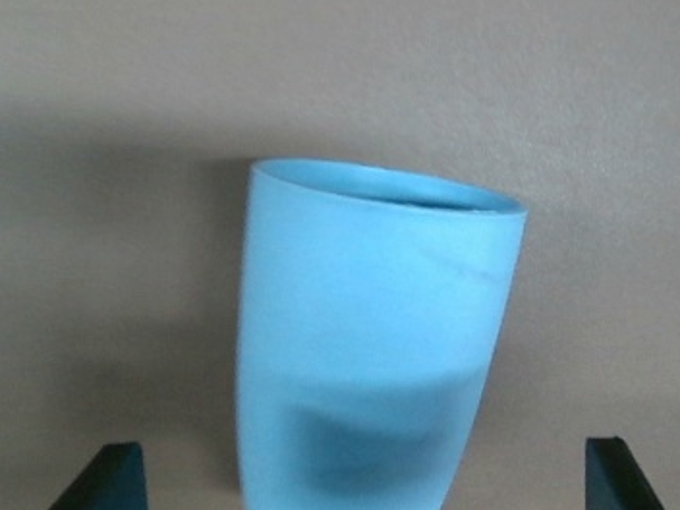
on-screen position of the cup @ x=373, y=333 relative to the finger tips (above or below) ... above
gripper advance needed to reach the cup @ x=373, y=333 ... 13 mm
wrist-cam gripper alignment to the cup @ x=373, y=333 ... 1 mm right / 23 mm up
